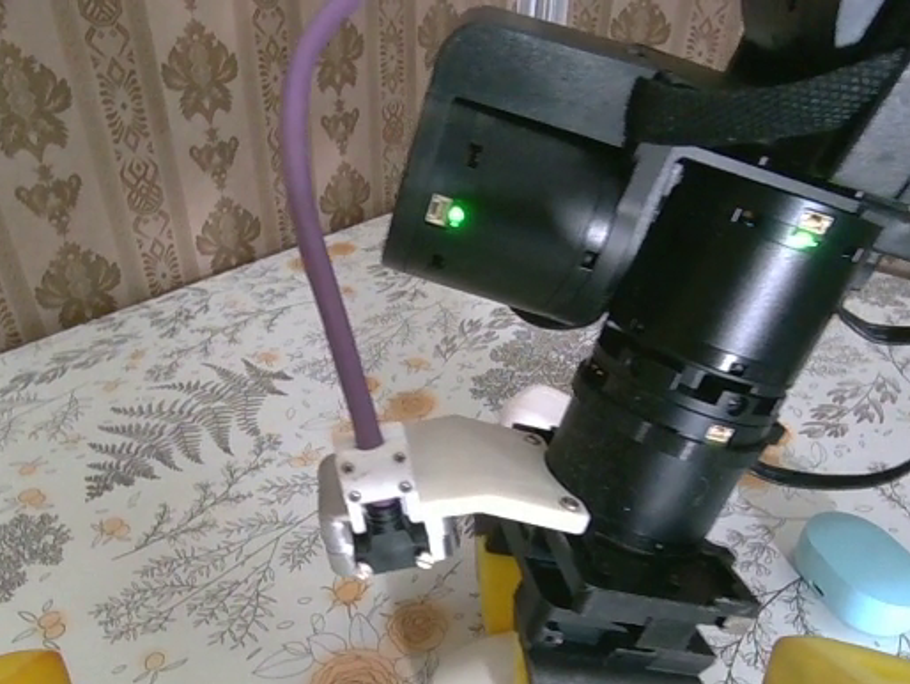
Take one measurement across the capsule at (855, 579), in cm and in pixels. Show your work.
Physical size ≈ 4.4 cm
Opposite edges: (828, 607), (894, 541)
Size in the image = √((894 − 828)² + (607 − 541)²) = 93 px
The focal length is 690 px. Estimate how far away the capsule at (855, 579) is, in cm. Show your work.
Distance from the camera = focal length × physical size ÷ size in the image = 690 × 4.4 ÷ 93 = 32.6 cm
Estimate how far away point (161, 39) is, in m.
0.516
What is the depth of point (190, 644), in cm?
30.4
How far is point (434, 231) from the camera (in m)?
0.173
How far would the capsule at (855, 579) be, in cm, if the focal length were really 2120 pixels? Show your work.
Distance from the camera = focal length × physical size ÷ size in the image = 2120 × 4.4 ÷ 93 = 100.3 cm
